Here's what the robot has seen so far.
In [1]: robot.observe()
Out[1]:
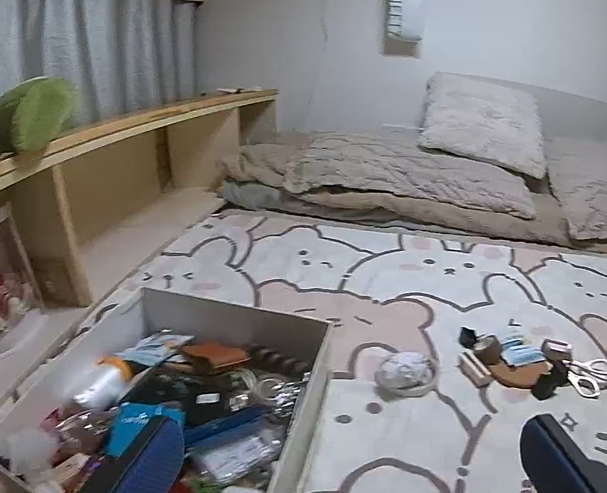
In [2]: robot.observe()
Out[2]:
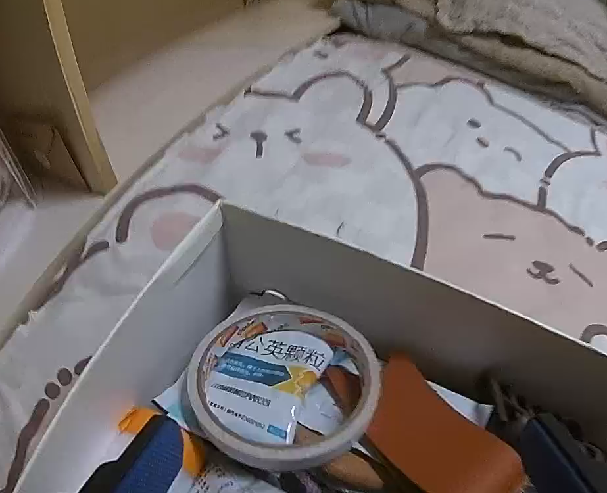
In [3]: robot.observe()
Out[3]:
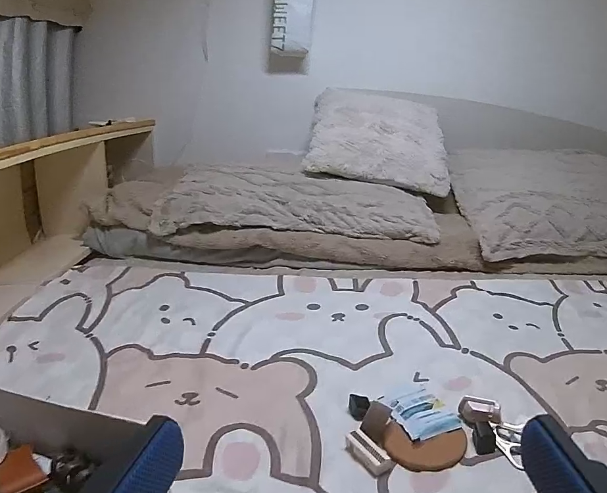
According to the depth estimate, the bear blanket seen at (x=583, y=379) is 0.479 meters from the camera.
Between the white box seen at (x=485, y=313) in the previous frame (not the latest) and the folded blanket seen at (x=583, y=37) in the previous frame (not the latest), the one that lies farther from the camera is the folded blanket.
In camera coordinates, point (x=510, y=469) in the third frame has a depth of 0.344 meters.
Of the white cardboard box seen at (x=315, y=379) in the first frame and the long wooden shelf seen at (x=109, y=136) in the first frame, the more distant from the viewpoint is the long wooden shelf.
